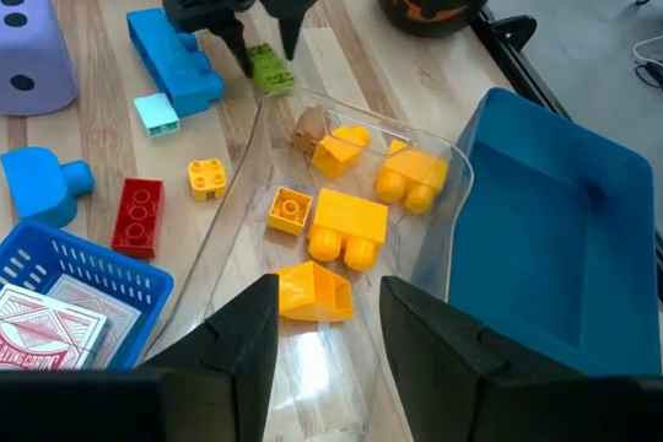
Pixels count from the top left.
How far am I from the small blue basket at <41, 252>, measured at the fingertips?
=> about 10.2 in
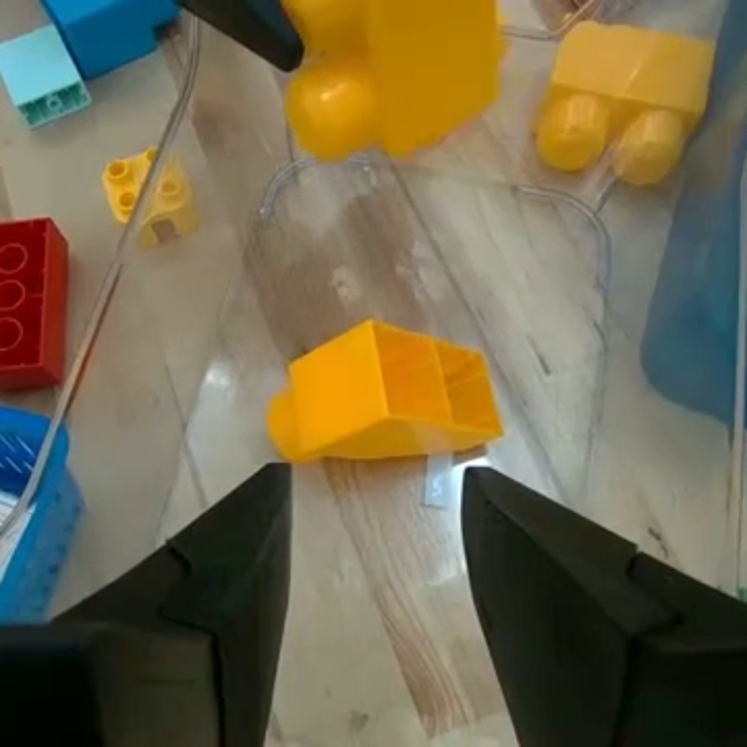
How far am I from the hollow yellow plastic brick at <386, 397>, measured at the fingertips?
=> about 3.5 in
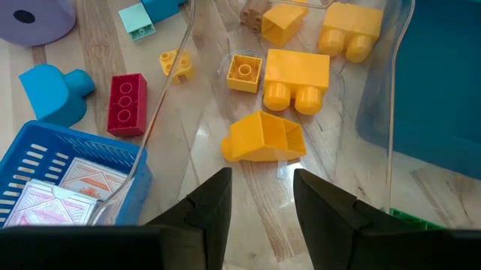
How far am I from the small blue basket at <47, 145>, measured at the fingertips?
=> about 8.6 in
